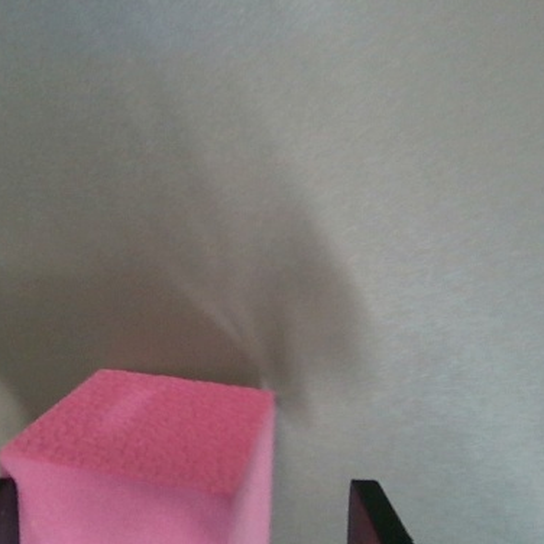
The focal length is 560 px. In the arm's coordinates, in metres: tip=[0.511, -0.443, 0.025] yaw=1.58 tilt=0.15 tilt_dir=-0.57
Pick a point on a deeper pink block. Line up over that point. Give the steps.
Deeper pink block: at (143, 507)
Where the gripper would land: (184, 507)
Offset right in the image ≈ -0.006 m
Offset up in the image ≈ 0.017 m
Image right, in the arm's axes = (cos(yaw), sin(yaw)) = (cos(1.58), sin(1.58)) = (-0.009, 1.000)
Image up, in the arm's axes = (-sin(yaw), cos(yaw)) = (-1.000, -0.009)
Move = offset right * image right + offset up * image up = -0.006 * (-0.009, 1.000) + 0.017 * (-1.000, -0.009) = (-0.017, -0.006) m
New position = tip + move = (0.511, -0.443) + (-0.017, -0.006) = (0.494, -0.449) m
Distance to move = sqrt((-0.017)^2 + (-0.006)^2) = 0.018 m
Lined up already (within 0.02 m)? 0.018 < 0.02, so yes
